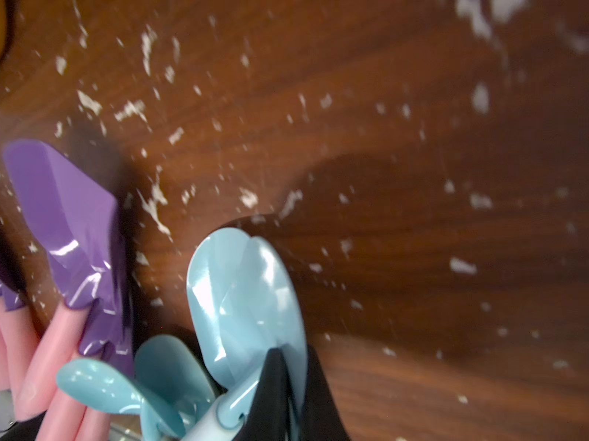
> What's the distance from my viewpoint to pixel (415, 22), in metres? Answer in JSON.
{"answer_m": 0.07}
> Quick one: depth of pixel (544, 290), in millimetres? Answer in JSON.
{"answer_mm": 80}
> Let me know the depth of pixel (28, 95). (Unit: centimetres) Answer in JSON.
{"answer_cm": 14}
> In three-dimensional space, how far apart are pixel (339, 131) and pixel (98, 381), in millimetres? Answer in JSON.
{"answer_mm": 176}
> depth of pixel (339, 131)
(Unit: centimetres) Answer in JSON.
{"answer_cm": 9}
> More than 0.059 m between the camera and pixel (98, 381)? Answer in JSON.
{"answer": true}
